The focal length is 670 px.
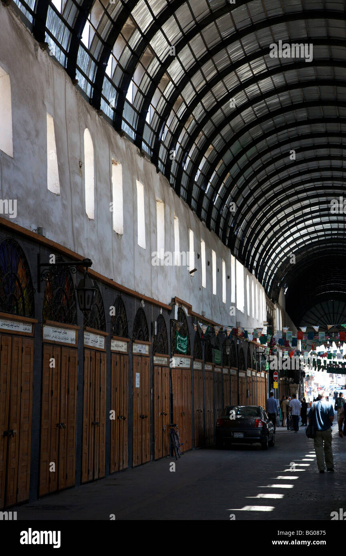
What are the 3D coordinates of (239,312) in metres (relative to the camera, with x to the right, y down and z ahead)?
(3.85, 1.99, 39.16)

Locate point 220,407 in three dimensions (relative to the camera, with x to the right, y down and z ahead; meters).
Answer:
(2.21, 5.99, 31.09)

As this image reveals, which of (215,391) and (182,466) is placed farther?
(215,391)

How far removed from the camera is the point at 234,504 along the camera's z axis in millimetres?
10797

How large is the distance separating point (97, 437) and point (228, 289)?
21926 millimetres

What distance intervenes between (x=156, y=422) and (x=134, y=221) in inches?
239

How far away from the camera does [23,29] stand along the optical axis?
480 inches

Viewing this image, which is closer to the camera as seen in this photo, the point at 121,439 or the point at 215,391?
the point at 121,439

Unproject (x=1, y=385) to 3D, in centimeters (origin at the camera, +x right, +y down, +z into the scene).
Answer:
(-268, 167, 1051)

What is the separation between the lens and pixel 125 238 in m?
18.1

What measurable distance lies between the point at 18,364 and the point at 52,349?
4.84ft

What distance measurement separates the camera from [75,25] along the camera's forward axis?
50.2ft

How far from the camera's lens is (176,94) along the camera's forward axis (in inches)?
905

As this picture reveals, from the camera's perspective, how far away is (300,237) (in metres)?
58.5

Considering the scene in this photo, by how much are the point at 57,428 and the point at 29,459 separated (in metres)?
1.33

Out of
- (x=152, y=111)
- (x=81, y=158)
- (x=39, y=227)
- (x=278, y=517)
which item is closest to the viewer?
(x=278, y=517)

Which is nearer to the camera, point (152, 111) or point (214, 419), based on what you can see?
point (152, 111)

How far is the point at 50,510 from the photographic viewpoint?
34.5ft

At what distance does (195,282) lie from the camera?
27328 millimetres

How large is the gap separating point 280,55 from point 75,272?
51.0 ft

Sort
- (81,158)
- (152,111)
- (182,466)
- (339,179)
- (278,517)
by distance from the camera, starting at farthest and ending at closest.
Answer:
(339,179) → (152,111) → (182,466) → (81,158) → (278,517)

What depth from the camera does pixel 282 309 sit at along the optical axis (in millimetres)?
69000

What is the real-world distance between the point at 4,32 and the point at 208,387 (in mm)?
19786
